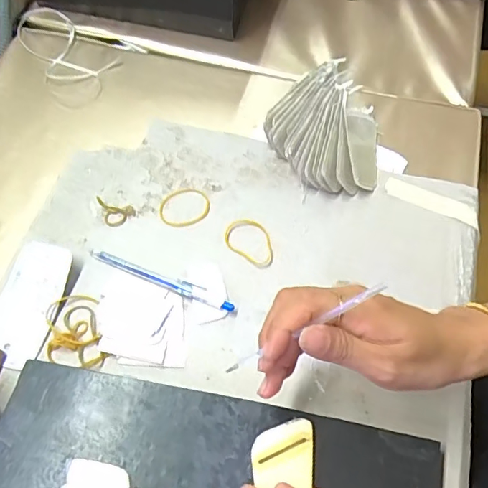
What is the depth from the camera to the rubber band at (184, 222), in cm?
46.7
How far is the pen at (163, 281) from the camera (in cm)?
42.5
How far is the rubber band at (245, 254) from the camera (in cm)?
44.8
